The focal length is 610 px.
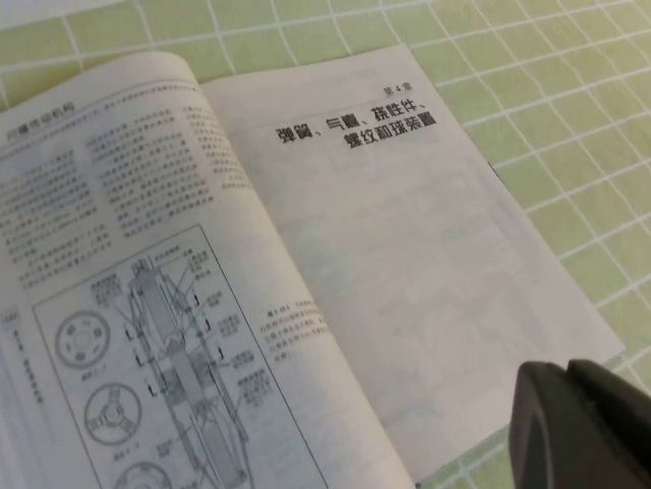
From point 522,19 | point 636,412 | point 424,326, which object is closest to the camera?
point 636,412

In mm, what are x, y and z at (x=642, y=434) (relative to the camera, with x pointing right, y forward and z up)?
(44, 86, -25)

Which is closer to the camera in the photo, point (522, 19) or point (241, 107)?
point (241, 107)

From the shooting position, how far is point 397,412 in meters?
0.335

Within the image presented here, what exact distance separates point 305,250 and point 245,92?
118mm

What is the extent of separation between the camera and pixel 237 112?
394 millimetres

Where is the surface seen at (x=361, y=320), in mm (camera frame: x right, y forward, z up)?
(23, 355, -40)

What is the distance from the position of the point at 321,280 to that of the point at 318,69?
0.542 ft

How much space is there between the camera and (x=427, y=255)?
1.294ft

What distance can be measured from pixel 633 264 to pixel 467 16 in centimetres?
24.4

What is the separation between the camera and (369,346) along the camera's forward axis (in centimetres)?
34.9

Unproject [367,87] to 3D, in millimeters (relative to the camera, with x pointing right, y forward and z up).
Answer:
(33, 446, 119)

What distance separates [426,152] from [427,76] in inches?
2.87

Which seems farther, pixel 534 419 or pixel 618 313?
pixel 618 313

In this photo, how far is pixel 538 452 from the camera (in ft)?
0.314

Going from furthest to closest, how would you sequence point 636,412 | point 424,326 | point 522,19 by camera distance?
point 522,19, point 424,326, point 636,412

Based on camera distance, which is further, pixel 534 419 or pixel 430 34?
pixel 430 34

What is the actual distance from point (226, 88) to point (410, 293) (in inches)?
6.99

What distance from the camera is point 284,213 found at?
37.2cm

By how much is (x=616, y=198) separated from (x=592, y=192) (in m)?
0.022

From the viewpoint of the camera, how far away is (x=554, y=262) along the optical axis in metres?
0.428

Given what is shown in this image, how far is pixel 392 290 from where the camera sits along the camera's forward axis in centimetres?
37.2

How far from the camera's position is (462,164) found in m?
0.442
